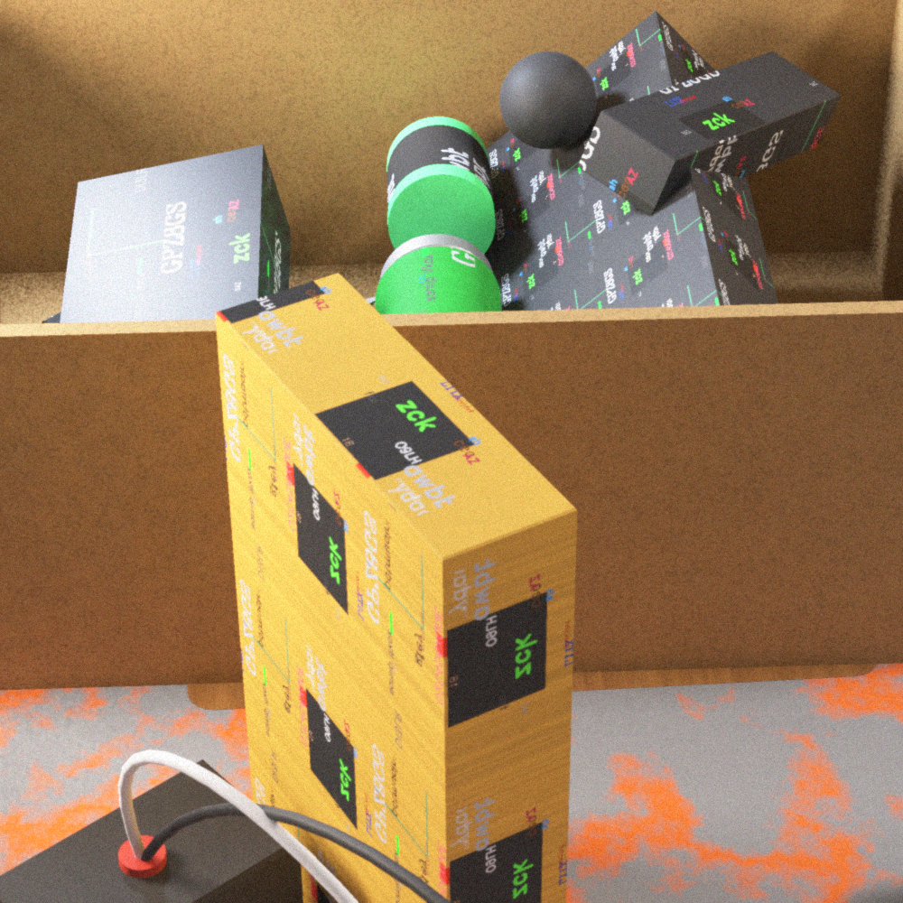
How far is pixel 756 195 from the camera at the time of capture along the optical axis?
1.602 m

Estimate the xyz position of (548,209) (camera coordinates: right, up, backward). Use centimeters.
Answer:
(5.5, 13.7, -143.6)

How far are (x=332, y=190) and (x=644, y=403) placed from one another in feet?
1.424

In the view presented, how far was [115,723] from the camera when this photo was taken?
4.224 feet

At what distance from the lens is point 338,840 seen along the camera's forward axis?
888 millimetres

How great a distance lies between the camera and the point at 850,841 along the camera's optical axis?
121.8 cm

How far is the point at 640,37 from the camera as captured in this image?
1.484 metres

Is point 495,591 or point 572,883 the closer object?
point 495,591

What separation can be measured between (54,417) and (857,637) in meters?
0.425

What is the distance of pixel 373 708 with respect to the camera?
3.310 feet

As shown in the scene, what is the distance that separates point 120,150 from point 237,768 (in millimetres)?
469

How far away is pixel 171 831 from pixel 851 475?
1.321ft

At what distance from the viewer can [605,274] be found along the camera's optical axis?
4.408 feet

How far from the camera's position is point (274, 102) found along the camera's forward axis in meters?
1.550

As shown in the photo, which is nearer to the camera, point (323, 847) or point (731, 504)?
point (323, 847)

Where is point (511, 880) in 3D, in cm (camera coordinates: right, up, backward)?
(2.4, -17.2, -101.9)

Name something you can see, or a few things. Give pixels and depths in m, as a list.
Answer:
- box [395,607]: 0.953 m
- ball [547,100]: 1.427 m

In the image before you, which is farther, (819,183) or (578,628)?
(819,183)
